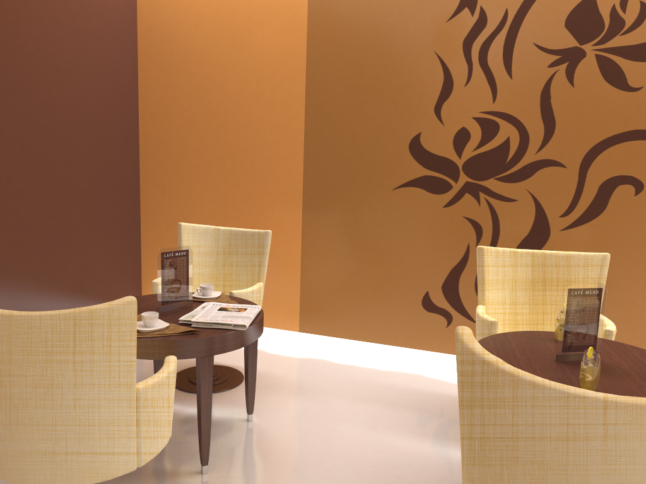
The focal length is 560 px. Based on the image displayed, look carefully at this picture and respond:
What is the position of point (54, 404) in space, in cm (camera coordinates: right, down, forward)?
(-88, 53, 183)

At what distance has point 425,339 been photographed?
163 inches

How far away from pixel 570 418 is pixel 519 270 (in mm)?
2179

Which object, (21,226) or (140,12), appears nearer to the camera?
(21,226)

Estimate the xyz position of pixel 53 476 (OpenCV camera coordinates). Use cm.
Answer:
(-91, 80, 189)

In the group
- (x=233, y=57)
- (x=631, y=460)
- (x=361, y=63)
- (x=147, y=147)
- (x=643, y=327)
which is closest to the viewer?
(x=631, y=460)

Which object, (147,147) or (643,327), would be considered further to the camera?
(147,147)

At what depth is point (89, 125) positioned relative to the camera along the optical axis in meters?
4.22

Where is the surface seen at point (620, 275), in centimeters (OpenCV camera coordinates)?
(194, 22, 364)

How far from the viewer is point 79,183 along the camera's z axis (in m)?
4.17

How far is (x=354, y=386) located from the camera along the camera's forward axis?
3708 mm

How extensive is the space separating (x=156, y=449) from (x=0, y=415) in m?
0.55

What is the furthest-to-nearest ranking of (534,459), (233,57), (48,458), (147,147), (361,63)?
(147,147)
(233,57)
(361,63)
(48,458)
(534,459)

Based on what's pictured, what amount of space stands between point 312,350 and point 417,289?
37.8 inches

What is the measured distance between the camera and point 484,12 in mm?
3711

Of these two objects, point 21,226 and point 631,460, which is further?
point 21,226

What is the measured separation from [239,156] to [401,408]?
231cm

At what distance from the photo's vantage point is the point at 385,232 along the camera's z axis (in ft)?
13.6

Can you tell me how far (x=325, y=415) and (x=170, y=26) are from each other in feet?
10.8

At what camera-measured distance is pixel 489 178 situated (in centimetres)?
384

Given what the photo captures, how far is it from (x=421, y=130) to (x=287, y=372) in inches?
76.7

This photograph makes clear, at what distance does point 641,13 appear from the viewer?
3.41 m

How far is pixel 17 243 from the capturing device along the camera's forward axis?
368 cm
